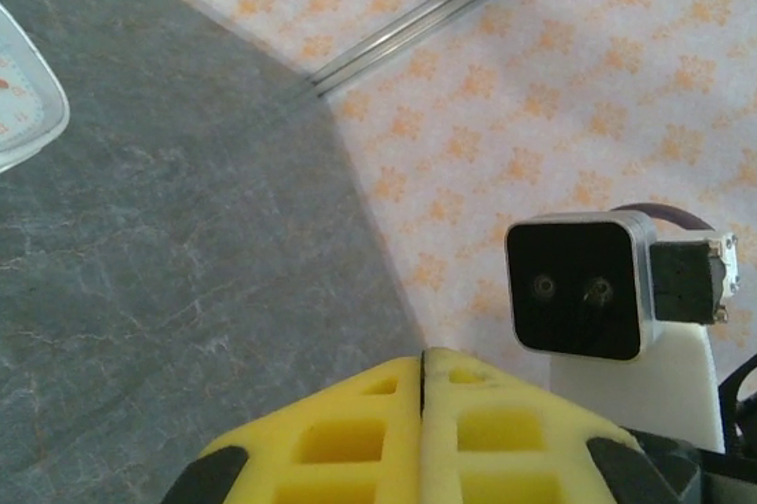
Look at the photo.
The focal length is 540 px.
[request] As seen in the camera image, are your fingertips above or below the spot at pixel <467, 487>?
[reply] above
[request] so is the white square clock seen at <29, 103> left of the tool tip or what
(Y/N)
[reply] Y
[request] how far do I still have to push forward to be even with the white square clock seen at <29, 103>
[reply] 19.5 centimetres
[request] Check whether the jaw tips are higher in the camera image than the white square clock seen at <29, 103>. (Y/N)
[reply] N
